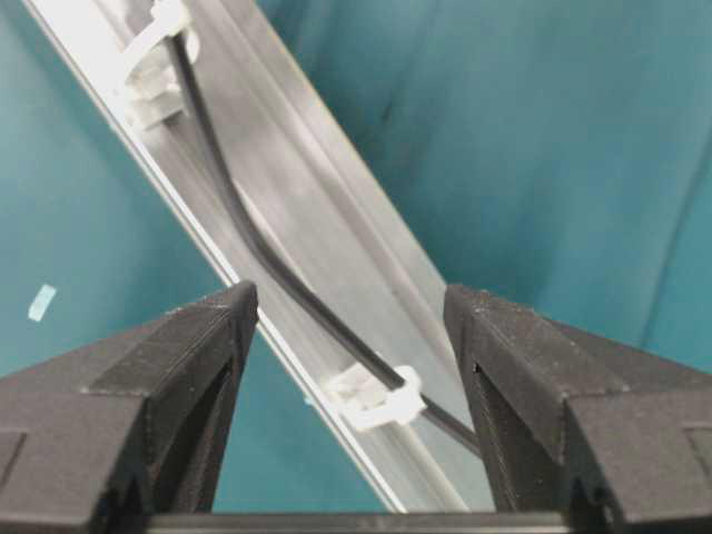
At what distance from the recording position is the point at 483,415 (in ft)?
0.45

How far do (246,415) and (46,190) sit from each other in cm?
10.3

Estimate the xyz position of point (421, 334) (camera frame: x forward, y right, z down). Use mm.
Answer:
(251, 24, 20)

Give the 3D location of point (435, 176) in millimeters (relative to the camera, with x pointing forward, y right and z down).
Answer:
(286, 33, -40)

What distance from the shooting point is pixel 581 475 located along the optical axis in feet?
0.29

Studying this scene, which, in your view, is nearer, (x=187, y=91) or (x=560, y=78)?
(x=187, y=91)

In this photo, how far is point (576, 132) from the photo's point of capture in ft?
1.00

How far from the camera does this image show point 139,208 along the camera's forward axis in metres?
0.25

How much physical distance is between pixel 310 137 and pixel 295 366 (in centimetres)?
7.8

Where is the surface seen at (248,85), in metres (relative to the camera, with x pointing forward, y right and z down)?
(0.245, -0.035, -0.065)

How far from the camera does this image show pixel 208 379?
0.12 meters

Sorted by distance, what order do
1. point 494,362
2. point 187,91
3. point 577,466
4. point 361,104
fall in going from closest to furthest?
point 577,466, point 494,362, point 187,91, point 361,104

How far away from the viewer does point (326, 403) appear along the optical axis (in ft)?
0.79

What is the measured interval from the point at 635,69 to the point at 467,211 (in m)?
0.10

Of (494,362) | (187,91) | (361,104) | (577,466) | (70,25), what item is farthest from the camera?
(361,104)

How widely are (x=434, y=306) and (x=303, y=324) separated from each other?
1.86 inches

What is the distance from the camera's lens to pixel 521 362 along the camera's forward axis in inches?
4.28

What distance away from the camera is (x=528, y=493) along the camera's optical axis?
0.12 meters

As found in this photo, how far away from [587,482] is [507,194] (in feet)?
0.72

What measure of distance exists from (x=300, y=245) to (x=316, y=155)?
0.106 feet

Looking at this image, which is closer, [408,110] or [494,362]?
[494,362]

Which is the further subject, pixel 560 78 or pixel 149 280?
pixel 560 78

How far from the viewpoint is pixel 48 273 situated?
243 millimetres
